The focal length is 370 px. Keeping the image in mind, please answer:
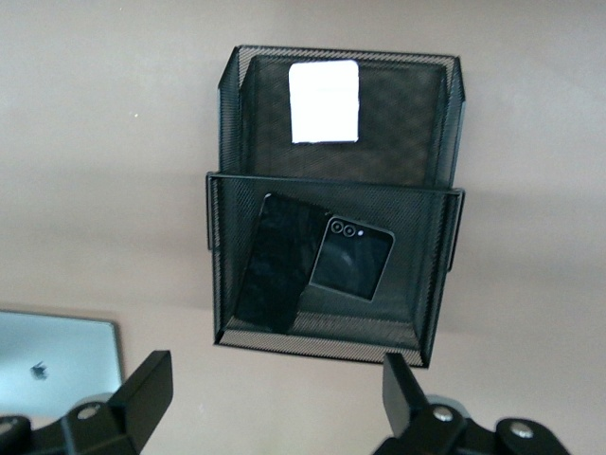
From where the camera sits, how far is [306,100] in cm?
40.1

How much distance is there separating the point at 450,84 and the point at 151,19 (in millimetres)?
385

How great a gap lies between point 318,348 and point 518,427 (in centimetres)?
33.6

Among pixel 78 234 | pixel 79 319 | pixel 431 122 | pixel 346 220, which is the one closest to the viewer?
pixel 346 220

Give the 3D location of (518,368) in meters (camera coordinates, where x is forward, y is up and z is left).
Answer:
(0.555, -0.213, -0.326)

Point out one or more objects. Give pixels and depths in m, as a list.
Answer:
- pale phone (323, 101): 0.399 m
- slab (274, 274): 0.410 m
- small black phone (352, 259): 0.390 m

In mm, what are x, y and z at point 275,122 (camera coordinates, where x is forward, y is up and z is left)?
(495, 143, 41)

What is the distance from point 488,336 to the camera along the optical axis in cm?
54.6

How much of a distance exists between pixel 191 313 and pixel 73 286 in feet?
0.673

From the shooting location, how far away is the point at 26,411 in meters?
0.682

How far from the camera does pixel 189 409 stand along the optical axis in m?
0.645

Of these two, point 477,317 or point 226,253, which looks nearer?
point 226,253

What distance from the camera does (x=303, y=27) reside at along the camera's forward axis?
1.503 ft

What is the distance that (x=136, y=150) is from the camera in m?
0.526

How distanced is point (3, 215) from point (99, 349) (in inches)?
10.45

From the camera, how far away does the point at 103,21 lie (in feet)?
1.579

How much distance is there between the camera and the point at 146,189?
541mm

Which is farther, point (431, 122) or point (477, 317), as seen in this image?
point (477, 317)
